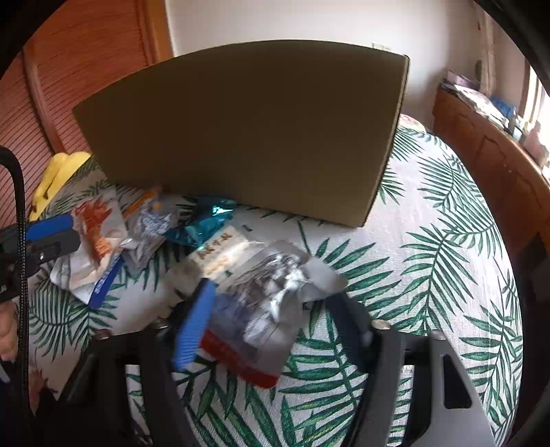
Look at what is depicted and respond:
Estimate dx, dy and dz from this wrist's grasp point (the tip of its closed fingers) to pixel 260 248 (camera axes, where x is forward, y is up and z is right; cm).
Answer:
(0.6, 2.3, -0.7)

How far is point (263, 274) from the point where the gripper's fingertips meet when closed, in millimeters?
24

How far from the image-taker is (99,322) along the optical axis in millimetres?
109

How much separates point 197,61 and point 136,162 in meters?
0.128

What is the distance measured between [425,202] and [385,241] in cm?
7.7

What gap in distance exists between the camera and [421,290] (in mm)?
113

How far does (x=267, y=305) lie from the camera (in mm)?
96

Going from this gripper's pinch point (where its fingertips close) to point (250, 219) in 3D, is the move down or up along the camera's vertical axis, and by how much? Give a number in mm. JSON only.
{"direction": "up", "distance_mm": 43}

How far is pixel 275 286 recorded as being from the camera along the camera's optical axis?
0.101m

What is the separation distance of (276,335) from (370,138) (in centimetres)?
10.8

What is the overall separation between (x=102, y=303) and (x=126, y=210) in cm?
9.3

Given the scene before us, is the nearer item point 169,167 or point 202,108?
point 202,108

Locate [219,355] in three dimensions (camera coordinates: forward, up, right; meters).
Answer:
(0.096, -0.067, -0.026)

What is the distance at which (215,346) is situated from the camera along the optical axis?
9.8 centimetres

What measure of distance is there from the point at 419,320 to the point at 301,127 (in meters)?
0.137

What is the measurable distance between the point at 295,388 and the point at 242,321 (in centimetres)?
4.8

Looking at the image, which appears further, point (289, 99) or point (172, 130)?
point (172, 130)

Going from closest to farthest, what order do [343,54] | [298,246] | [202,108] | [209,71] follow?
[343,54], [209,71], [202,108], [298,246]

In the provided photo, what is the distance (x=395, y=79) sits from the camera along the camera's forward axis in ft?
0.209

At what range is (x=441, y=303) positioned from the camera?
0.103 metres

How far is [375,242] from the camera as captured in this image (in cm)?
14.1

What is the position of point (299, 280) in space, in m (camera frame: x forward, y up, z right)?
(0.104, -0.027, 0.015)

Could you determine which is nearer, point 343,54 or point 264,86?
point 343,54

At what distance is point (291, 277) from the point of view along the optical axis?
10.5cm

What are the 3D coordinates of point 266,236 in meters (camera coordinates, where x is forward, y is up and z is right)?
(0.153, -0.006, -0.002)

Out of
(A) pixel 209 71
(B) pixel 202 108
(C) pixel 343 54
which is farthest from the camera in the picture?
(B) pixel 202 108

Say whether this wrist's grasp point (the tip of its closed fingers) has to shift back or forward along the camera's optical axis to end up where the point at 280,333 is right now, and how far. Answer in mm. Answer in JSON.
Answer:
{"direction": "back", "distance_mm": 38}
